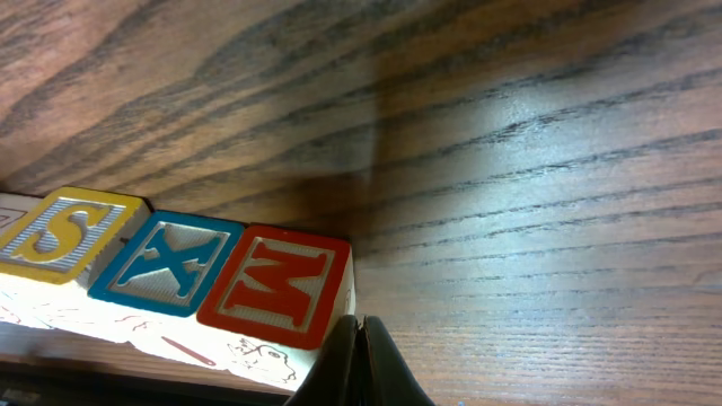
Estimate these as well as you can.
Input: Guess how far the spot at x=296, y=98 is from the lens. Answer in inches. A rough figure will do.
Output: Around 3 inches
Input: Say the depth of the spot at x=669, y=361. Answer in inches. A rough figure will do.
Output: Around 4 inches
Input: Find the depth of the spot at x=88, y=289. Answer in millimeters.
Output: Around 89 millimeters
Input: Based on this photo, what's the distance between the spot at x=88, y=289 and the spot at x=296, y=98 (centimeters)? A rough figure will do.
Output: Around 7 centimeters
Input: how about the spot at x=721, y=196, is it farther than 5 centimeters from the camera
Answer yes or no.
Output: Yes
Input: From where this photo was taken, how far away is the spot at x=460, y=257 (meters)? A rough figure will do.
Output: Around 0.09 meters
